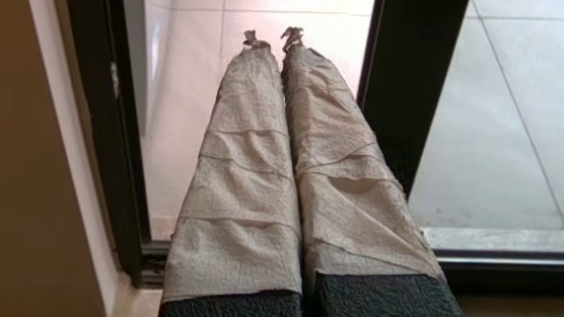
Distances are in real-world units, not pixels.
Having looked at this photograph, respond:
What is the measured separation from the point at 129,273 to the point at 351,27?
0.851 metres

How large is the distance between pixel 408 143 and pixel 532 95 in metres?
0.839

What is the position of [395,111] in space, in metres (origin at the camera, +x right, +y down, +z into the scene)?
(0.139, -0.060, 0.838)

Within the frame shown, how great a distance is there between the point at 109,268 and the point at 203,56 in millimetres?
678

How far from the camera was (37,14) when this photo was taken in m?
0.636

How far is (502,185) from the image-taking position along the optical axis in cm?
143.2

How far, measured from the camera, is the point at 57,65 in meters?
0.737

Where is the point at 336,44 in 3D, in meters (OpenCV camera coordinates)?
(0.131, -0.288, 1.644)

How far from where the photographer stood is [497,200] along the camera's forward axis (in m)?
1.409

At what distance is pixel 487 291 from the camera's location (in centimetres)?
122.6

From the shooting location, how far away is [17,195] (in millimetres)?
881

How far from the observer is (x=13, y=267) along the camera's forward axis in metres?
1.038

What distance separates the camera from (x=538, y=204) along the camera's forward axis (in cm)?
140.9

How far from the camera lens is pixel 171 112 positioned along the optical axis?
148.9cm

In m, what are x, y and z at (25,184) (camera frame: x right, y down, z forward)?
(-0.344, 0.035, 0.856)
